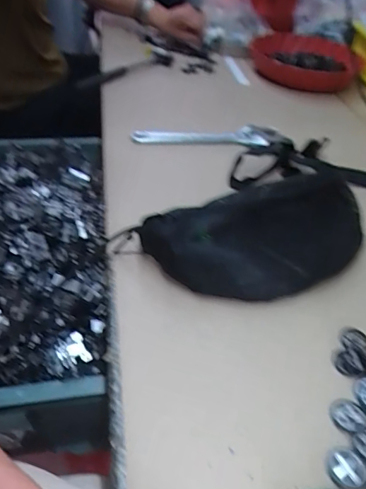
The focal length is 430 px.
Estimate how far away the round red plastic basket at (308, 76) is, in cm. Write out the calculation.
Edges: (249, 54), (359, 69)
Physical size: about 23.7 cm
Apparent size = sqrt((359 - 249)^2 + (69 - 54)^2) = 111 px
Distance = focal length * physical size / apparent size = 430 * 23.7 / 111 = 91.8 cm
